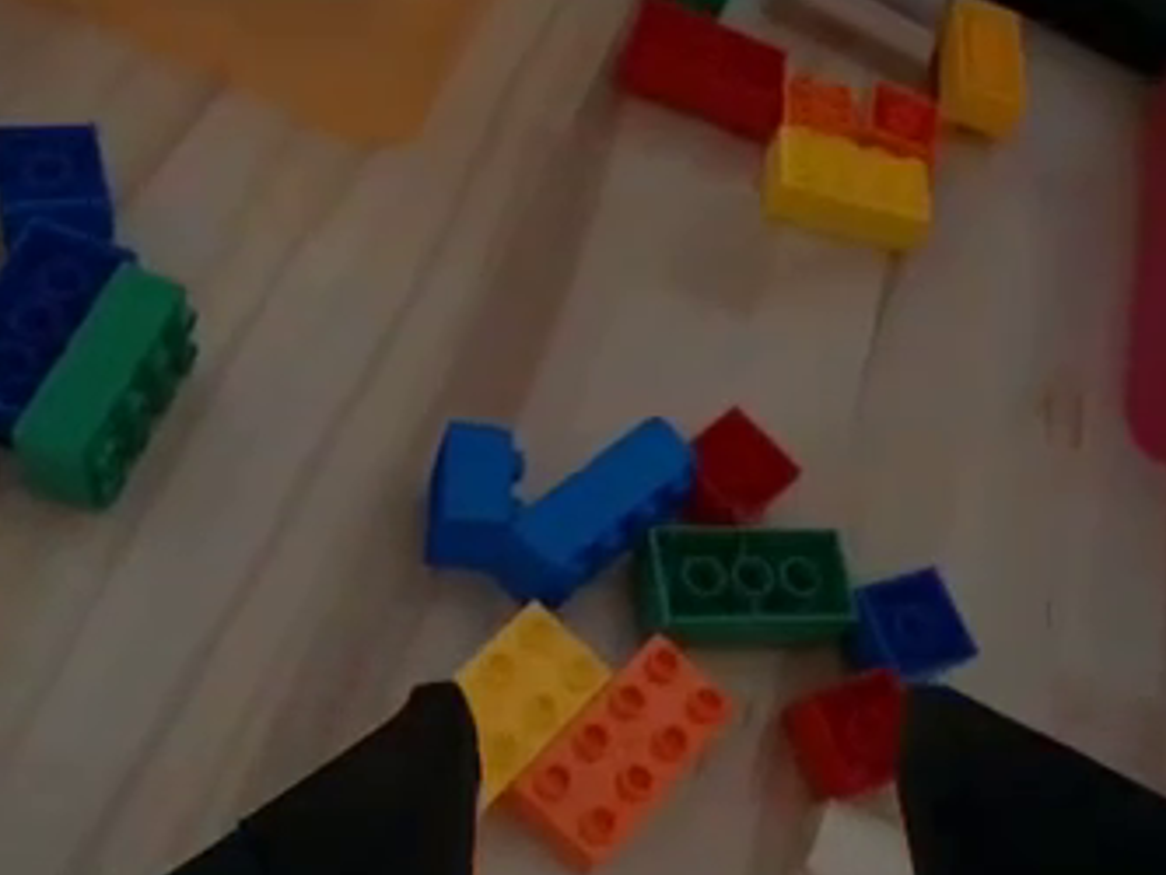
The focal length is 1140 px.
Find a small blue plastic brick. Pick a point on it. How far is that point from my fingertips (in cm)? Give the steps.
Where the fingertips would meet: at (704, 751), depth: about 11.0 cm
Small blue plastic brick: at (915, 642), depth: about 35.3 cm
Ahead = object depth - fingertip depth = 35.3 - 11.0 = 24.3 cm
Right of the fingertips: about 8.8 cm
Down from the fingertips: about 0.9 cm
Total distance = sqrt(ahead^2 + right^2 + down^2) = sqrt(24.3^2 + 8.8^2 + 0.9^2) = 25.9 cm
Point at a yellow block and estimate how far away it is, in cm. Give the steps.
Location: (533, 677)
Edge pixels: (469, 661), (548, 740)
Apparent span = sqrt((548 - 469)^2 + (740 - 661)^2) = 112 px
Physical span: about 3.1 cm
Distance from the camera = focal length * physical span / apparent span = 1140 * 3.1 / 112 = 31.6 cm
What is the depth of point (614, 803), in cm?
30.6
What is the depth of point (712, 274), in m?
0.429
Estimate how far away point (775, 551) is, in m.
0.358
